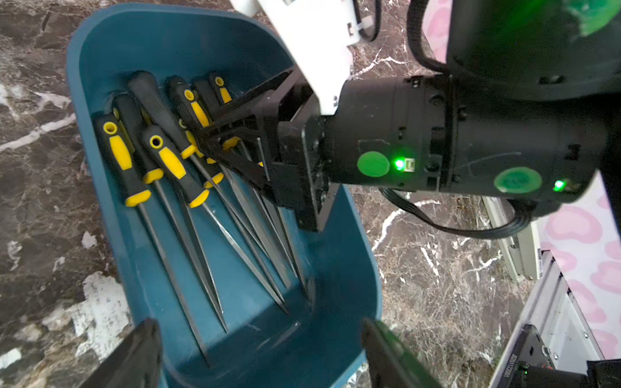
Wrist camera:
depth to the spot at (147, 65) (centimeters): 19.8
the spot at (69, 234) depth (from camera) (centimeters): 16.2
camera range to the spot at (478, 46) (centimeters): 10.6
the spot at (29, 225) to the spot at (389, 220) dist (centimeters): 34.0
